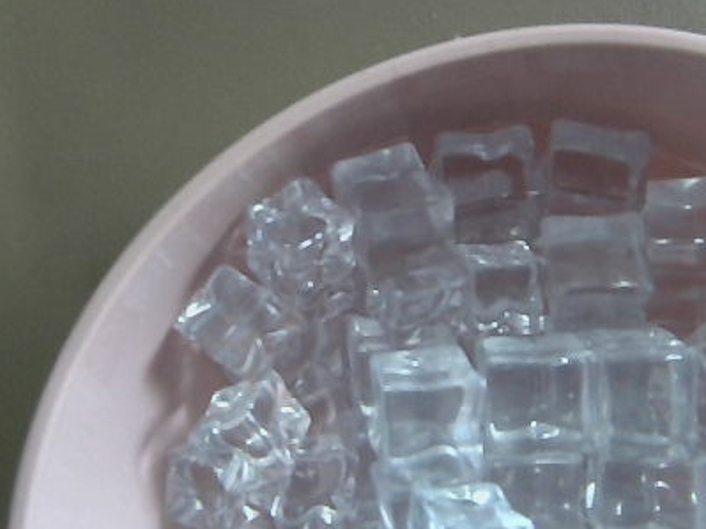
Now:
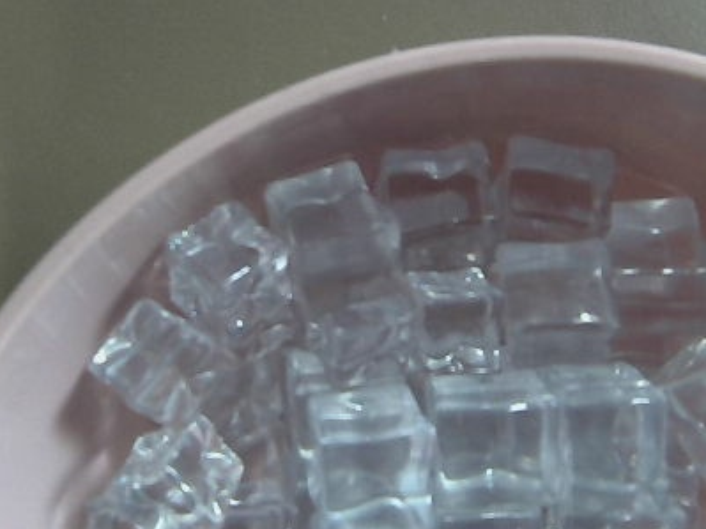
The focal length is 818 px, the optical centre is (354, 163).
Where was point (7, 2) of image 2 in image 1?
[93, 3]
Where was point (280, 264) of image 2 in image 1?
[345, 234]
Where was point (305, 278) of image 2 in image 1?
[369, 245]
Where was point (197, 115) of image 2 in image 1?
[263, 105]
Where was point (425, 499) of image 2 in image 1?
[476, 448]
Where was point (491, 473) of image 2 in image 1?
[535, 425]
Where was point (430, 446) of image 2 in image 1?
[481, 399]
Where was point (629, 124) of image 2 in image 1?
[662, 106]
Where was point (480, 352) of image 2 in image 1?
[526, 318]
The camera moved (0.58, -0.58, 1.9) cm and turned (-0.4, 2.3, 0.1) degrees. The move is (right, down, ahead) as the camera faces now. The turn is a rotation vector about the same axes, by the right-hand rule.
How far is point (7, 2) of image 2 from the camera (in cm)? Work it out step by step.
Same point in image 1: (93, 3)
Lens distortion: small
Without the rotation = (93, 3) rotated by (0.4, -2.3, -0.1) degrees = (56, -5)
Parallax in x = 56 - 7 = 49 px
Pixels from centre = 56 - 354 = -298 px
Depth = (focal length * move right - pixels from centre * move ahead) / parallax = (818 * 0.58 - (-298) * 1.9) / 49 = (474.44 - (-566.2)) / 49 = 1040.64 / 49 = 21.2 cm
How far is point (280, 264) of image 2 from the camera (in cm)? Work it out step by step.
Same point in image 1: (345, 234)
Lens distortion: small
Without the rotation = (345, 234) rotated by (0.4, -2.3, -0.1) degrees = (312, 228)
Parallax in y = 228 - 264 = -36 px
Pixels from centre = 228 - 163 = 65 px
Depth = (focal length * move down - pixels from centre * move ahead) / parallax = (818 * (-0.58) - 65 * 1.9) / (-36) = (-474.44 - 123.5) / (-36) = -597.94 / (-36) = 16.6 cm
